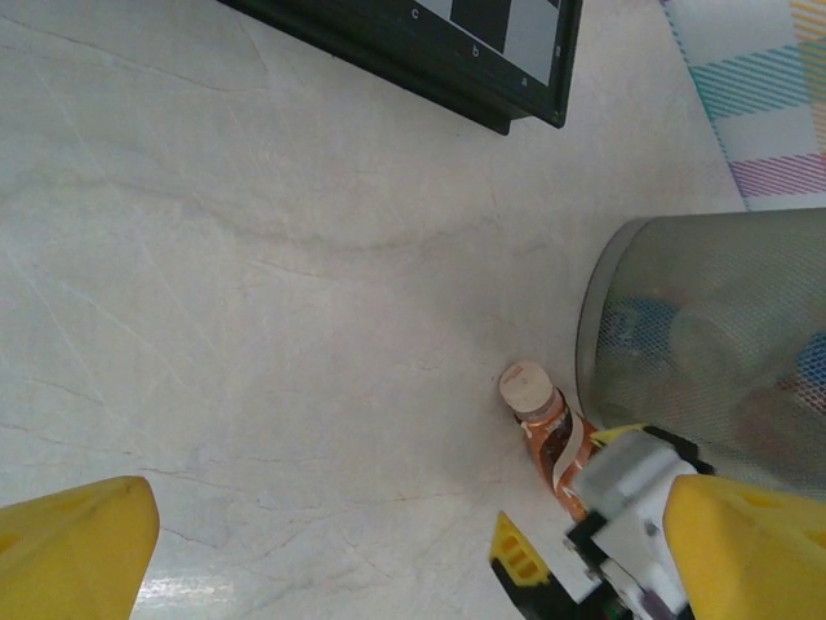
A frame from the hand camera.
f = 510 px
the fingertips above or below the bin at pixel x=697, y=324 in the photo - below
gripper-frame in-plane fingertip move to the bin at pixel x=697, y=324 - 204 mm right; 90 mm down
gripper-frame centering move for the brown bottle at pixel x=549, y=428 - 97 mm right; 149 mm down
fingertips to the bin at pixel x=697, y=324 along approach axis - 244 mm
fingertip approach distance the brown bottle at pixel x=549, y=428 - 205 mm
